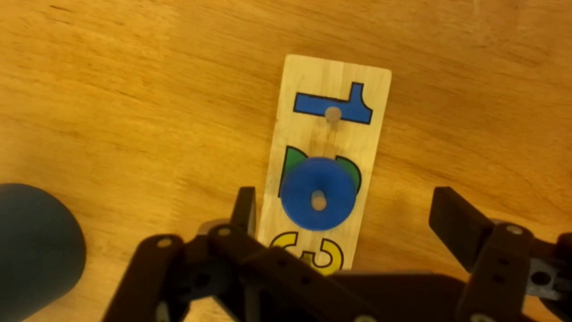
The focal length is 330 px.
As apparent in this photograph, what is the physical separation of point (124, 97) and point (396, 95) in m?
0.149

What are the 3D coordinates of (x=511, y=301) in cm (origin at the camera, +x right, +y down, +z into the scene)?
(5.2, 3.2, 7.5)

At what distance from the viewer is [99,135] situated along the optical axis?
0.187 m

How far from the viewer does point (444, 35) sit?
0.169 m

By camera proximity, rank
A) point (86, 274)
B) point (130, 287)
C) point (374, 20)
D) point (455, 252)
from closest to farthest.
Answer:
point (130, 287) < point (455, 252) < point (374, 20) < point (86, 274)

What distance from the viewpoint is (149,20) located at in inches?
6.86

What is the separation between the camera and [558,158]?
0.582 feet

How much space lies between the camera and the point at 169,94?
18.1 cm

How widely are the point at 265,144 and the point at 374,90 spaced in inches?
2.56

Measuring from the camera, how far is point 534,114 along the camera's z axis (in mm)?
174

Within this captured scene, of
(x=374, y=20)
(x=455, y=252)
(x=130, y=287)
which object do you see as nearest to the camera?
(x=130, y=287)

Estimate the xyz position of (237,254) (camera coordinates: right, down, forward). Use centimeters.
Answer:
(-1.5, 2.8, 10.1)

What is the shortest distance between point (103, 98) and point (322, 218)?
13.8 cm

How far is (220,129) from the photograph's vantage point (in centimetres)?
18.3

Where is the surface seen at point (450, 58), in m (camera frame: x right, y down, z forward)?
(0.085, -0.054, 0.171)

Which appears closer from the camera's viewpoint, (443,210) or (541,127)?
(443,210)

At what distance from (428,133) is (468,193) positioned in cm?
4.1

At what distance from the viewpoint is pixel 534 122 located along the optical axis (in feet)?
0.573

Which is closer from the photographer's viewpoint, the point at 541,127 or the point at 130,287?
the point at 130,287

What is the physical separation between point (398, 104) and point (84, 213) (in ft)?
0.629

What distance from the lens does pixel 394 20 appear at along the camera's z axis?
0.554 feet

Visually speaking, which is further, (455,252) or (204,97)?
(204,97)

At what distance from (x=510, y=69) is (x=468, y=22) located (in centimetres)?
3.3
